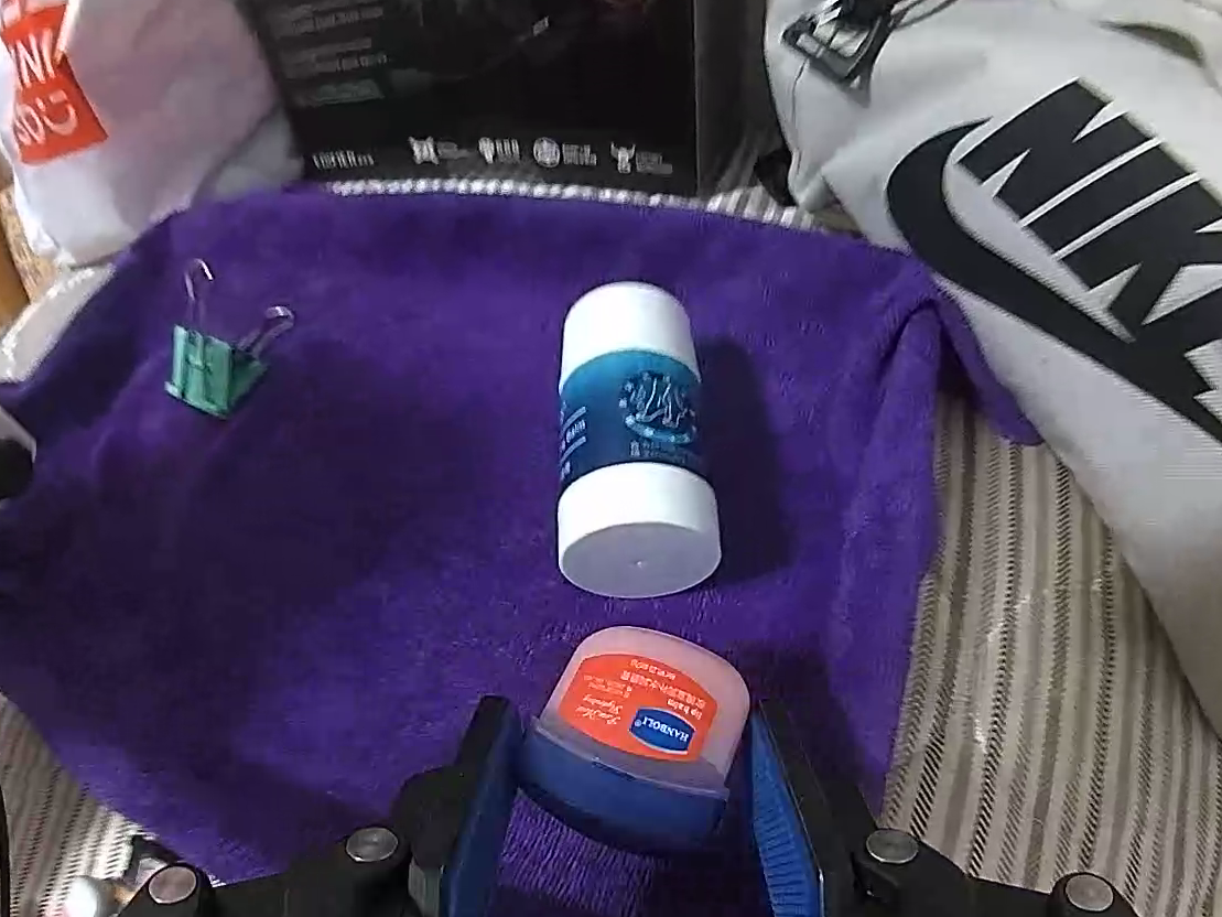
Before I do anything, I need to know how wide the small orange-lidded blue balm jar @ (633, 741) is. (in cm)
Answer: 3.2 cm.
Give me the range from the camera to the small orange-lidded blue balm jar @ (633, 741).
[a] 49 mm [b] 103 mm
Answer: [b]
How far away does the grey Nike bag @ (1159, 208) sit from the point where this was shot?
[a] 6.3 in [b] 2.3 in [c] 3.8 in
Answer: [c]
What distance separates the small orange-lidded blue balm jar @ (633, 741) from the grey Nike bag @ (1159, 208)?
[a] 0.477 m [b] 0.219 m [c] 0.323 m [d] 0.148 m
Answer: [d]
